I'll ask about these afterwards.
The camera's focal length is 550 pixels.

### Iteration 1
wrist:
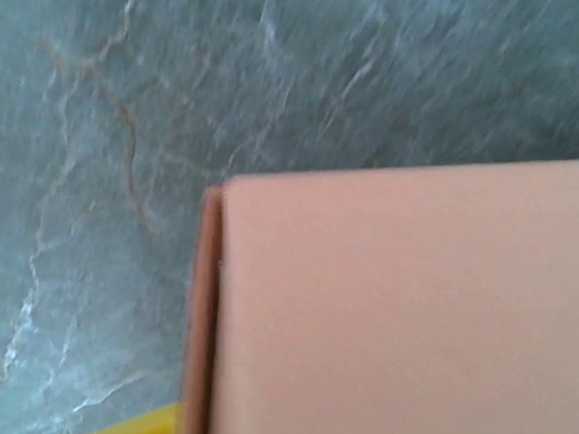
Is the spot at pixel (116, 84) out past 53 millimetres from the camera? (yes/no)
yes
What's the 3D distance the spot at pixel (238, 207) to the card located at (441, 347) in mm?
34
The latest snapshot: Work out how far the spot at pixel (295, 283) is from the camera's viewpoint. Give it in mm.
71

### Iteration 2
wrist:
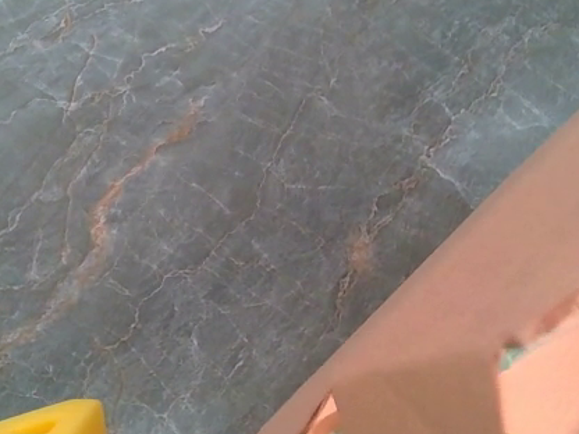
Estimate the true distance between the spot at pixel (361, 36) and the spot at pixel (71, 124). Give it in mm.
159

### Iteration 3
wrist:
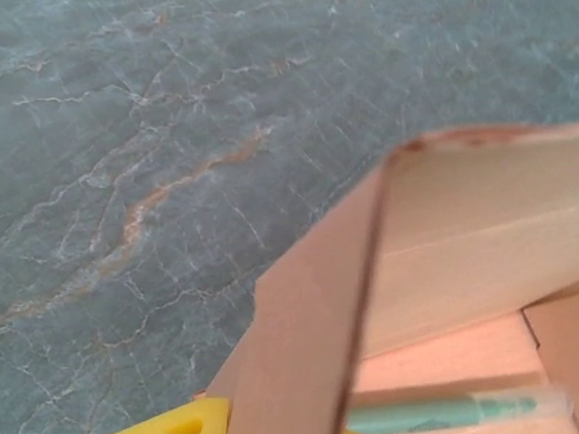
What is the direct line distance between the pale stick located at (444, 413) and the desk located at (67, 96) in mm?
212
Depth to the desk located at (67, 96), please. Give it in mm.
249

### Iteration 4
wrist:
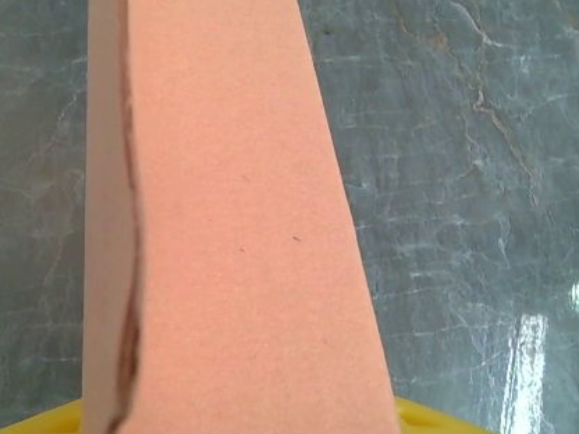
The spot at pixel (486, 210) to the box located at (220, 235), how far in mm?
217
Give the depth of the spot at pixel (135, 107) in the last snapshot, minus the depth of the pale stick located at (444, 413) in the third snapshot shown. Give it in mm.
-126

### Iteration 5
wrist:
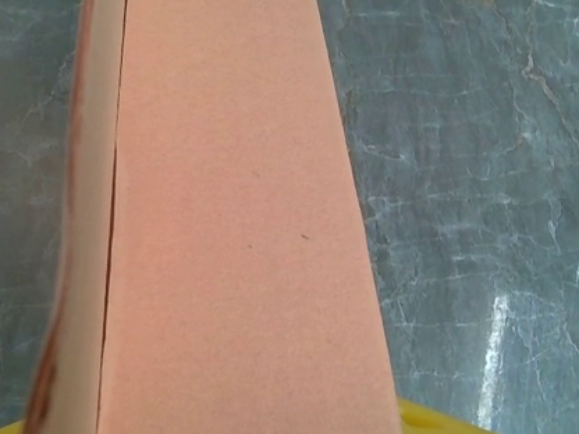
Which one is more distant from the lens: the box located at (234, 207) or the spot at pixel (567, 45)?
spot at pixel (567, 45)
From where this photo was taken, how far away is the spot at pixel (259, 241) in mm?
81
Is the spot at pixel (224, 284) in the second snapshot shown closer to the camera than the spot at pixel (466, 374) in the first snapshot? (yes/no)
no
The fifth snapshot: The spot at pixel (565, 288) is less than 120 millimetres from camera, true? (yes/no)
no

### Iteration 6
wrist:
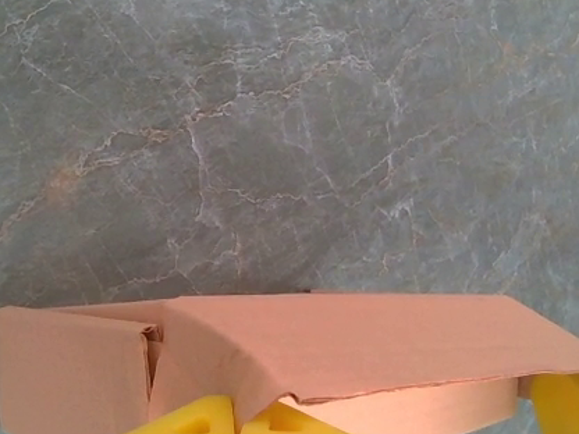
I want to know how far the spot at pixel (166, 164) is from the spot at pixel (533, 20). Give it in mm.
375
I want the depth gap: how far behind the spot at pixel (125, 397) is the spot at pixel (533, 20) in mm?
349
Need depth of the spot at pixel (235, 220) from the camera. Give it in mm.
248
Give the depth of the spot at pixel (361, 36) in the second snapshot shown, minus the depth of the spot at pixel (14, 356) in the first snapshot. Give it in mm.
170
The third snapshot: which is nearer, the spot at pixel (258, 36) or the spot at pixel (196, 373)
spot at pixel (196, 373)
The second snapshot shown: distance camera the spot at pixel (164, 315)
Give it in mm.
216
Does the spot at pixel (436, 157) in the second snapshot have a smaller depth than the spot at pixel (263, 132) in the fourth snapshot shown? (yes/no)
no
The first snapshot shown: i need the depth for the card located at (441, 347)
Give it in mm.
66
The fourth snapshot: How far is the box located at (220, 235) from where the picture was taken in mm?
78
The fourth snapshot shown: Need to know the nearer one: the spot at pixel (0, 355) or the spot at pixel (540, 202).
spot at pixel (0, 355)
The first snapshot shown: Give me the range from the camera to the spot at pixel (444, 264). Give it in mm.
73
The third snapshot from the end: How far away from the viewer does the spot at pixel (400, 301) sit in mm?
245
